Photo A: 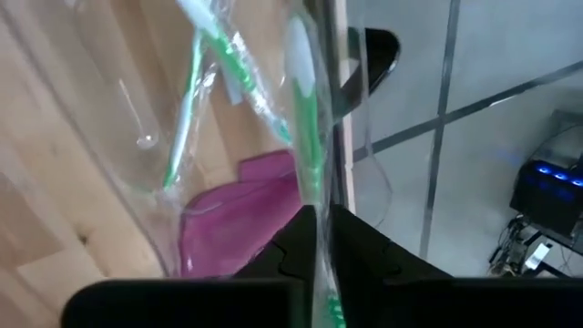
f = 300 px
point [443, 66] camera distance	1.6 metres
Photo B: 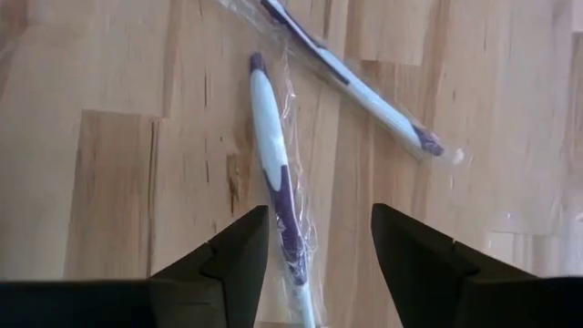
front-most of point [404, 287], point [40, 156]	Point [404, 287]
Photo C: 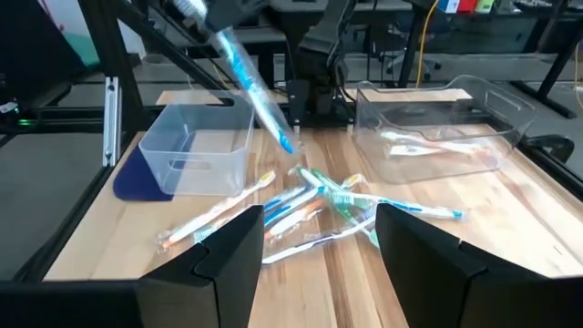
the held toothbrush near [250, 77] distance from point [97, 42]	0.4 metres
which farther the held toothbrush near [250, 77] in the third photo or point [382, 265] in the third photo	Point [382, 265] in the third photo
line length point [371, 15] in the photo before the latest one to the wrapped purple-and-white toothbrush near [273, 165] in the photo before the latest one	0.1 metres
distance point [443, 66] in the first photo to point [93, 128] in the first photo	1.8 metres
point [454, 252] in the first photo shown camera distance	2.7 metres
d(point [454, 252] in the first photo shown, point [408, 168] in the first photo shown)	1.4 metres
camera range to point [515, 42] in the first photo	1.9 metres
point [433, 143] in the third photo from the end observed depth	1.9 metres
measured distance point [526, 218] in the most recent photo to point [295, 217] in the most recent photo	0.3 metres
